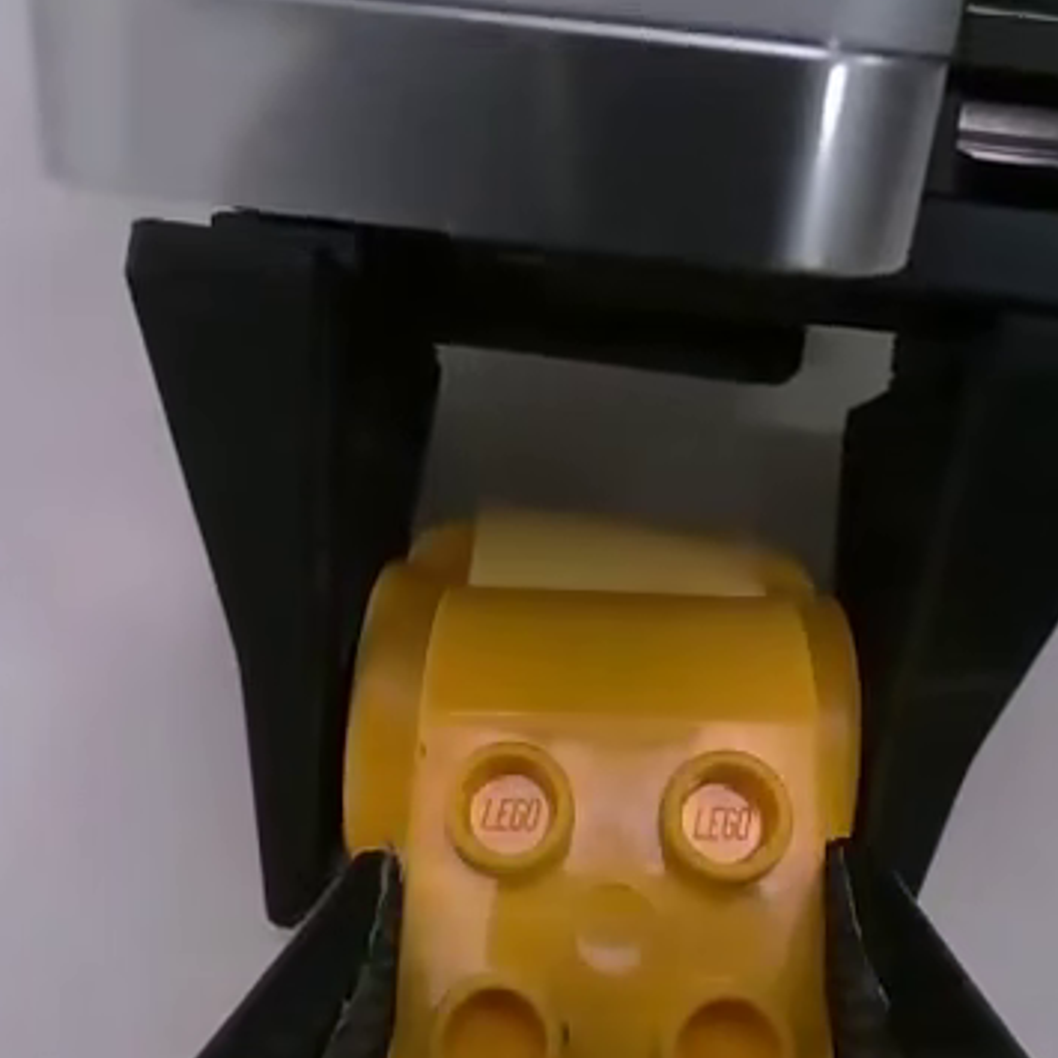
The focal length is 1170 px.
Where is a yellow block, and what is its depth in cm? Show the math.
Position in the image: (600, 740)
Endpoints: (403, 859), (821, 859)
Apparent size = 821 - 403 = 418 px
Actual size ≈ 3.2 cm
Depth = focal length * actual size / apparent size = 1170 * 3.2 / 418 = 9.0 cm
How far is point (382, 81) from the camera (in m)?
0.066
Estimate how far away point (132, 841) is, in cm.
14.7
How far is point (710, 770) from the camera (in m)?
0.089
